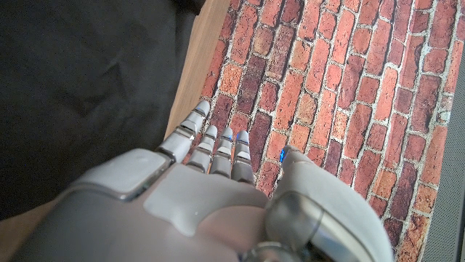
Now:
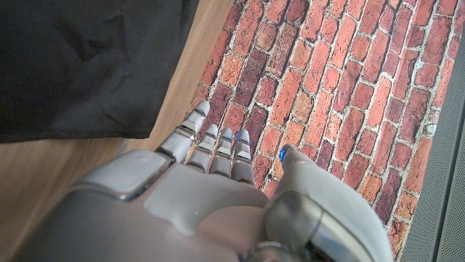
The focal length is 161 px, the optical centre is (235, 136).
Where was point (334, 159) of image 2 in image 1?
[344, 157]
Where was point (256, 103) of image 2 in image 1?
[258, 110]
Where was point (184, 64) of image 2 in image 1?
[183, 84]
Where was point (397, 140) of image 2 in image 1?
[408, 131]
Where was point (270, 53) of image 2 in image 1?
[268, 57]
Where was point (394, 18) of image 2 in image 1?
[395, 5]
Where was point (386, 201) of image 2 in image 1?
[402, 196]
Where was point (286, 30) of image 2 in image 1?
[283, 32]
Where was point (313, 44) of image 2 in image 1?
[312, 42]
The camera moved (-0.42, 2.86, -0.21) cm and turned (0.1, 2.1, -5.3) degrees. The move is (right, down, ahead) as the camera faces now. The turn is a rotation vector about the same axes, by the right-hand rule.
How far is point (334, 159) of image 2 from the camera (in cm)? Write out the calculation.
Match in image 1: (344, 157)
Lens distortion: small
Corrected for the turn = (344, 157) rotated by (-0.1, -2.1, 5.3) degrees = (333, 166)
Shift in y = 166 - 159 = 7 px, too small to triangulate
Depth ≈ 58.3 cm
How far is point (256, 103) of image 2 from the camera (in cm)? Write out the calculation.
Match in image 1: (258, 110)
Lens distortion: small
Corrected for the turn = (258, 110) rotated by (-0.1, -2.1, 5.3) degrees = (254, 112)
Shift in y = 112 - 103 = 9 px, too small to triangulate
Depth ≈ 54.4 cm
